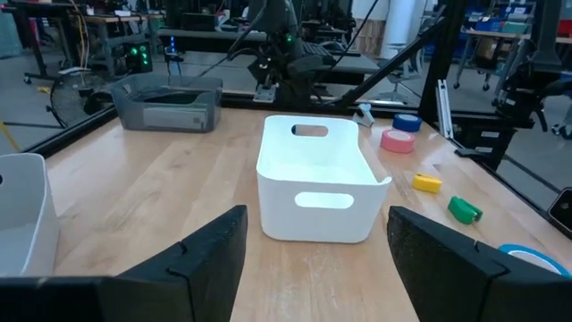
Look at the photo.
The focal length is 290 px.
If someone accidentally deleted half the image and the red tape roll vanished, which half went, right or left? right
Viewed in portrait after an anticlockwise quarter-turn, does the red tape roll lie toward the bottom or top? top
